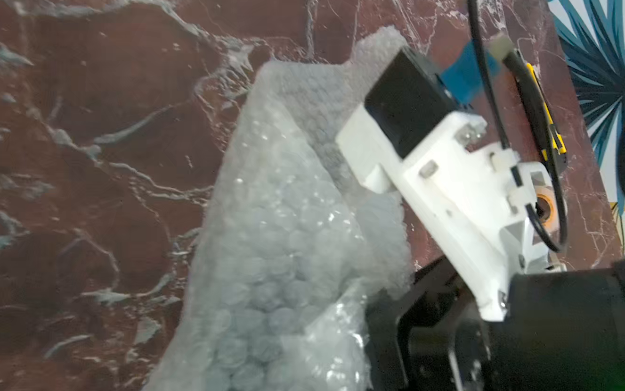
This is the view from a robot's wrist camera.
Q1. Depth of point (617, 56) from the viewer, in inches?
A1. 18.4in

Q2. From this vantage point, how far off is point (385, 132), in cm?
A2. 11.8cm

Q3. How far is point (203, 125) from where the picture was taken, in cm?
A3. 22.3cm

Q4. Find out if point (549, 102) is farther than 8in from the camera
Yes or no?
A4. yes

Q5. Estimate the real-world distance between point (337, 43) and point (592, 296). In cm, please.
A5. 26.1cm

